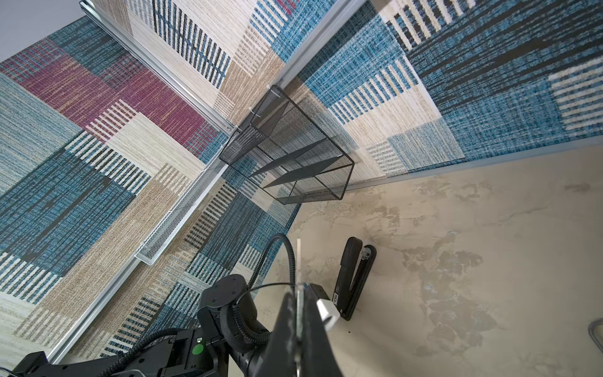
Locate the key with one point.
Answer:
[298,258]

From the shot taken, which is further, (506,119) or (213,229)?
(213,229)

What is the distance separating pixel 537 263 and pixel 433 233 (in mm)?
143

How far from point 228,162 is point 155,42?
0.405 metres

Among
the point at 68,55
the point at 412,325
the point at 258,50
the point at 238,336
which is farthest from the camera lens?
the point at 68,55

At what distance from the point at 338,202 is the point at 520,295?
0.477 meters

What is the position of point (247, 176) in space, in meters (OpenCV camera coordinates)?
(-0.214, -0.039, 0.888)

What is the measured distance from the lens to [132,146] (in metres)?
0.687

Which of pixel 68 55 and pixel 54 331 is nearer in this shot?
pixel 54 331

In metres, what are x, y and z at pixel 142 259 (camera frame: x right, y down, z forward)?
(-0.452, 0.199, 0.614)

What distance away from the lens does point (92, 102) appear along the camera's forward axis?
64.6cm

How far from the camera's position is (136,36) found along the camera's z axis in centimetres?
68.3

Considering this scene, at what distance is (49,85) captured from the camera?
0.600 m

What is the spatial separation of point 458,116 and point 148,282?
36.38 inches

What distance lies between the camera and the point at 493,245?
0.330 m

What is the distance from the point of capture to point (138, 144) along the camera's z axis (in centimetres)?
69.8

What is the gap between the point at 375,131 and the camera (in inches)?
21.29

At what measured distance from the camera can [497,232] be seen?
33.7cm
